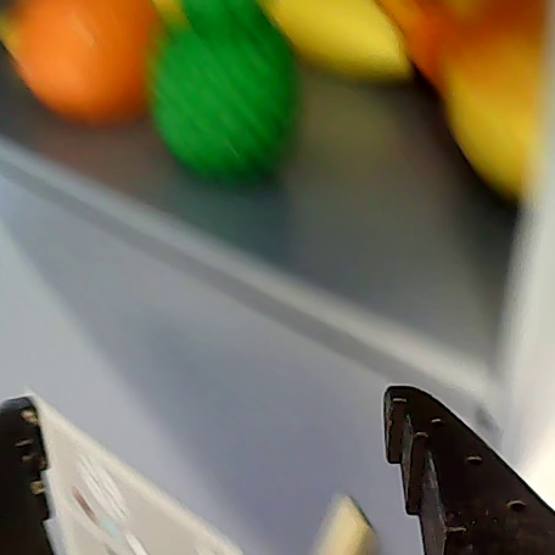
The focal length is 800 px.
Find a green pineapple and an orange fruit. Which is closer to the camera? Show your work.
Green pineapple: at (223, 68), depth: about 21.2 cm
Orange fruit: at (85, 28), depth: about 25.1 cm
Comparison: 21.2 < 25.1
Closer: green pineapple
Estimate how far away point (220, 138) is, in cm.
22.0
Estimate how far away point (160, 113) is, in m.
0.227
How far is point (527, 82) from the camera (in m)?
0.203
